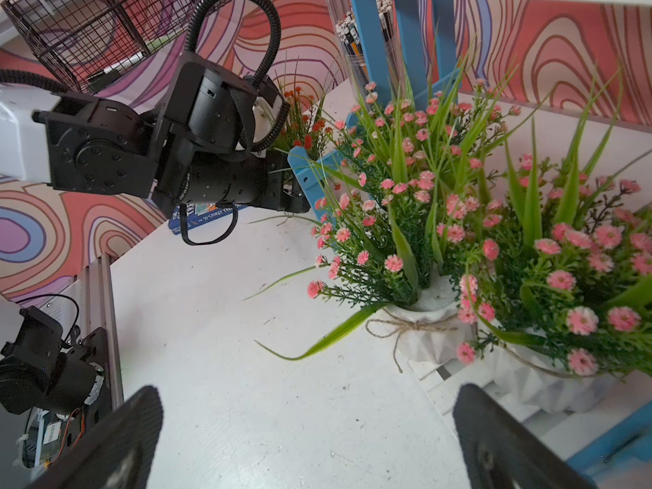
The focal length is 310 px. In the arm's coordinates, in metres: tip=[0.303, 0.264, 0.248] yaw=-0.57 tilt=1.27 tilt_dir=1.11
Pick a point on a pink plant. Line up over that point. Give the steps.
Pink plant: pixel (581, 320)
Spot straight below the gripper: below the picture
Gap right in the picture ≈ 0.105 m
Gap up in the picture ≈ 0.039 m
Picture right, in the arm's axes = (cos(yaw), sin(yaw)) = (cos(-0.57), sin(-0.57)) = (0.842, -0.540)
Picture up, in the arm's axes = (-sin(yaw), cos(yaw)) = (0.540, 0.842)
Move = gap right * picture right + gap up * picture up = 0.105 * (0.842, -0.540) + 0.039 * (0.540, 0.842) = (0.109, -0.024) m
Goal = tip + move = (0.303, 0.264) + (0.109, -0.024) = (0.412, 0.240) m
Distance to move = sqrt(0.109^2 + (-0.024)^2) = 0.112 m
Already lined up (within 0.02 m)? 0.112 >= 0.02, so no
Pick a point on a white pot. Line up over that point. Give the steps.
White pot: pixel (554, 393)
Spot straight below the gripper: below the picture
Gap right in the picture ≈ 0.116 m
Gap up in the picture ≈ 0.045 m
Picture right, in the arm's axes = (cos(yaw), sin(yaw)) = (cos(-0.57), sin(-0.57)) = (0.842, -0.540)
Picture up, in the arm's axes = (-sin(yaw), cos(yaw)) = (0.540, 0.842)
Move = gap right * picture right + gap up * picture up = 0.116 * (0.842, -0.540) + 0.045 * (0.540, 0.842) = (0.122, -0.025) m
Goal = tip + move = (0.303, 0.264) + (0.122, -0.025) = (0.425, 0.239) m
Distance to move = sqrt(0.122^2 + (-0.025)^2) = 0.125 m
Already lined up (within 0.02 m)? 0.125 >= 0.02, so no
